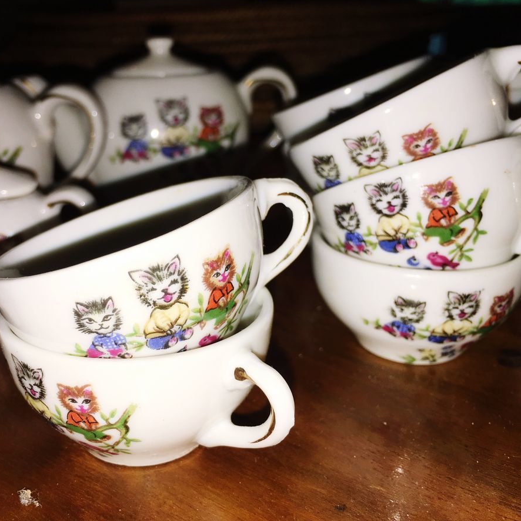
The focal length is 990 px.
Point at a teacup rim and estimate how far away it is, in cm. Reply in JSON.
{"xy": [220, 345], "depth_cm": 22.0}
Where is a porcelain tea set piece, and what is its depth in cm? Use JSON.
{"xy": [149, 269], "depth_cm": 20.9}
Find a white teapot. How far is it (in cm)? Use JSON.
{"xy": [173, 112], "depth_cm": 32.9}
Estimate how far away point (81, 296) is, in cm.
20.9
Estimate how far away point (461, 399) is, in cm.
25.6
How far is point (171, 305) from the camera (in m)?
0.21
